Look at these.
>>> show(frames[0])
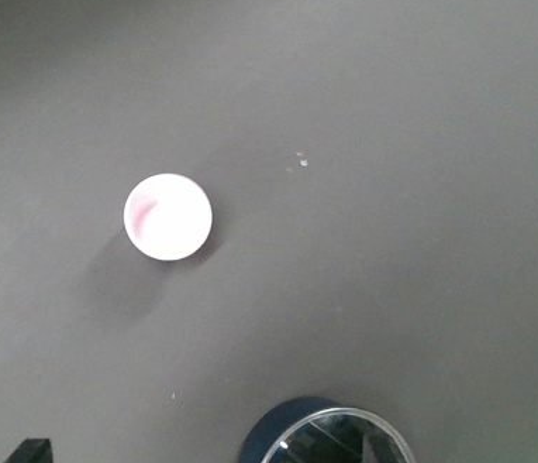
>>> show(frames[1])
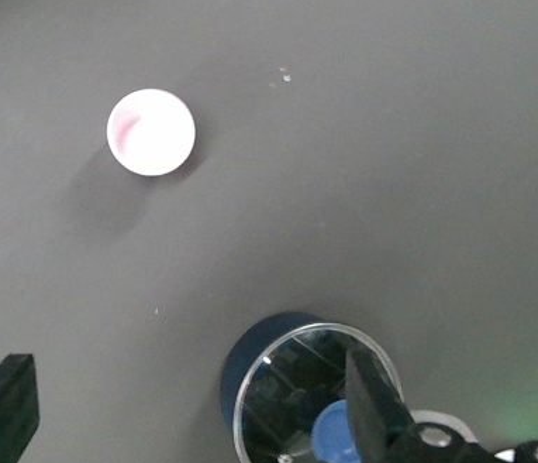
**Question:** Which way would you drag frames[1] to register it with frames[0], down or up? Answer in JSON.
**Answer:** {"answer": "down"}

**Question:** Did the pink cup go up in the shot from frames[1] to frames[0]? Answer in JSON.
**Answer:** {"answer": "no"}

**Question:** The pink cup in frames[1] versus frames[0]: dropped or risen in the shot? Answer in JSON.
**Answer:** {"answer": "risen"}

